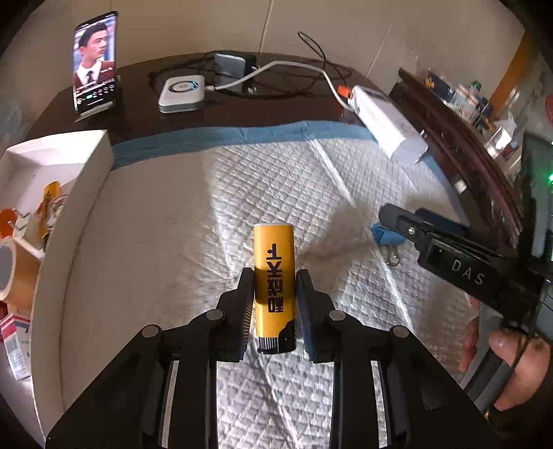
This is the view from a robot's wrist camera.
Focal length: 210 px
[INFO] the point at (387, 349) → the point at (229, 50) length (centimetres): 61.4
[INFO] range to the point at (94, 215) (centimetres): 13.5
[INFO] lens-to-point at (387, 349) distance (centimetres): 6.0
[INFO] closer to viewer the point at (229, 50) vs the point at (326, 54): point at (229, 50)
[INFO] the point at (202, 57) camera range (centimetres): 34.2
